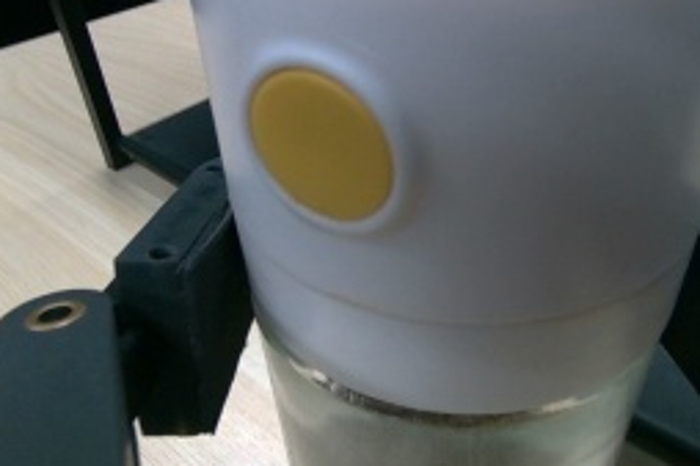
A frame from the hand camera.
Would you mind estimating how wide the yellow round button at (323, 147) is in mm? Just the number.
15

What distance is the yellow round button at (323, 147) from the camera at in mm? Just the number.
51

